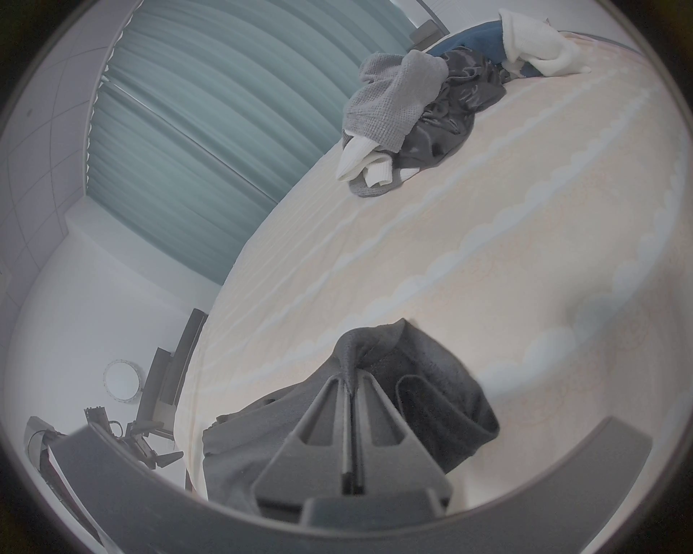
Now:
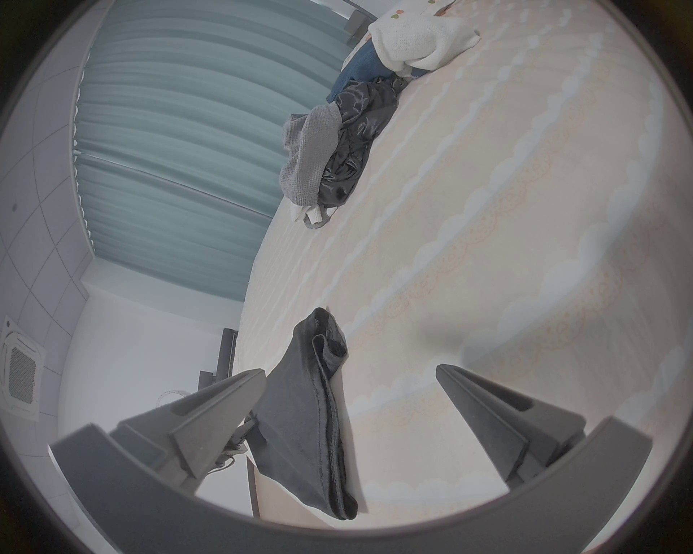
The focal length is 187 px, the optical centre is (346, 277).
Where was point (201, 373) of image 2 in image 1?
[158, 350]
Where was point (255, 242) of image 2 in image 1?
[251, 225]
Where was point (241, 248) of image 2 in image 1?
[235, 227]
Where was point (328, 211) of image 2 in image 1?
[403, 173]
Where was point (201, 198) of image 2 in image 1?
[209, 162]
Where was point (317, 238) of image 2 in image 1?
[374, 207]
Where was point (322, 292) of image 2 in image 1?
[394, 288]
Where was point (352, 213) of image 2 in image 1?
[464, 174]
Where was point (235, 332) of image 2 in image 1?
[205, 316]
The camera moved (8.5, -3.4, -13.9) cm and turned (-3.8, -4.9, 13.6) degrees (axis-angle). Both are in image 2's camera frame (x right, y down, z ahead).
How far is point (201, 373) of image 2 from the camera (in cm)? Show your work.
In image 1: (158, 350)
Lens distortion: too large to triangulate
Depth by eye ≈ 183.0 cm
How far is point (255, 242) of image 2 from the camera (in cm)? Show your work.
In image 1: (251, 225)
Lens distortion: too large to triangulate
Depth by eye ≈ 189.2 cm
